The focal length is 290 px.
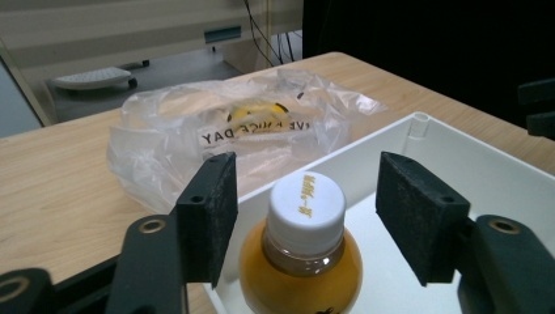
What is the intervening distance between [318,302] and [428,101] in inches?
20.58

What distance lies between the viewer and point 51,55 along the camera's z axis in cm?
114.8

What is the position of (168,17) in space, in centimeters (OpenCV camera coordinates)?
(-51.4, -65.5, 132.3)

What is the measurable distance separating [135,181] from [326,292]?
0.626 ft

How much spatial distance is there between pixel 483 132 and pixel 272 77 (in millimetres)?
347

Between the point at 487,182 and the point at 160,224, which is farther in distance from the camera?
the point at 487,182

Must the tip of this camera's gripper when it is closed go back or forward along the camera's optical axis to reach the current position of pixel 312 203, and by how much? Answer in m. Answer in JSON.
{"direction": "back", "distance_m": 0.024}

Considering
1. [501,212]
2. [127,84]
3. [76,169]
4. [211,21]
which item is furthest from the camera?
[127,84]

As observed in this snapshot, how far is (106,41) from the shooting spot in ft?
4.044

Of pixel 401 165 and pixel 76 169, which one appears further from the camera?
pixel 76 169

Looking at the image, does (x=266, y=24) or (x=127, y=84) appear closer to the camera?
(x=266, y=24)

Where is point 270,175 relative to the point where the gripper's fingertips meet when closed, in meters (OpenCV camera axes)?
(-0.016, 0.008, 0.122)

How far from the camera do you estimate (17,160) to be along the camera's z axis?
36.9 cm

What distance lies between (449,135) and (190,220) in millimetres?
320

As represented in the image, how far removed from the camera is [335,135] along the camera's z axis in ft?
1.161

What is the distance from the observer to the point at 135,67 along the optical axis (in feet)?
6.683

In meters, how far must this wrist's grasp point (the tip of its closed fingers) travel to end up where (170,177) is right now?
0.175

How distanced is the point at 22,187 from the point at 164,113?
18.6cm

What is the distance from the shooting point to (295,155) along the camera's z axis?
9.60 inches

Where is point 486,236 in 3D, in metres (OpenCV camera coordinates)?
(0.045, 0.017, 0.060)

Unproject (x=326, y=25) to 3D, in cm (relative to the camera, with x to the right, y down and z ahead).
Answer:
(24.8, -67.3, 144.5)

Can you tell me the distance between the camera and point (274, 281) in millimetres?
108

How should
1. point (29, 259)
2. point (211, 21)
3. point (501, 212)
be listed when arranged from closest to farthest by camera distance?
point (29, 259), point (501, 212), point (211, 21)

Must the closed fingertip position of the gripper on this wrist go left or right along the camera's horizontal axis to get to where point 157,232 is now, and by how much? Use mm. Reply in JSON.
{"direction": "left", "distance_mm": 37}

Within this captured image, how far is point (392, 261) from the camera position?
270 mm

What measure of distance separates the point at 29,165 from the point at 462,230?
18.44 inches

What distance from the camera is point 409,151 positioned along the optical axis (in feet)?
1.129
